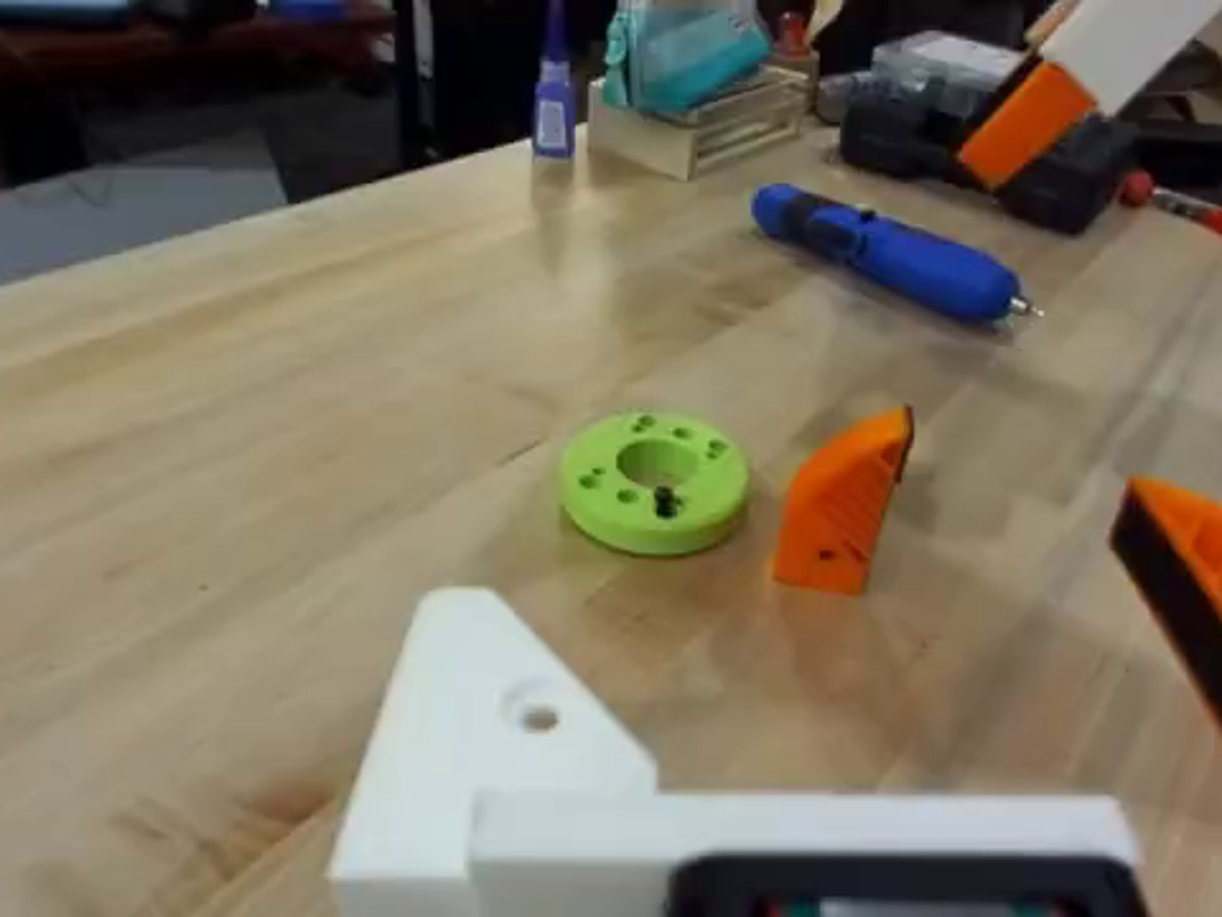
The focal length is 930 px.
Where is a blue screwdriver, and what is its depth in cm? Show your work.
Position in the image: (915, 263)
Opposite edges: (751, 206), (1033, 308)
Span in pixels = √((1033 - 751)² + (308 - 206)²) = 300 px
True span ≈ 21.4 cm
Depth = focal length × true span / span in pixels = 930 × 21.4 / 300 = 66.3 cm
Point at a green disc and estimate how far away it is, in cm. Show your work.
Position in the image: (665, 485)
Opposite edges: (561, 483), (747, 483)
Span in pixels = 747 - 561 = 186 px
True span ≈ 8.4 cm
Depth = focal length × true span / span in pixels = 930 × 8.4 / 186 = 42.0 cm
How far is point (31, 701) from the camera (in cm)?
31.9
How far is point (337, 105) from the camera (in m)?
2.75
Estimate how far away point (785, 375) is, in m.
0.55
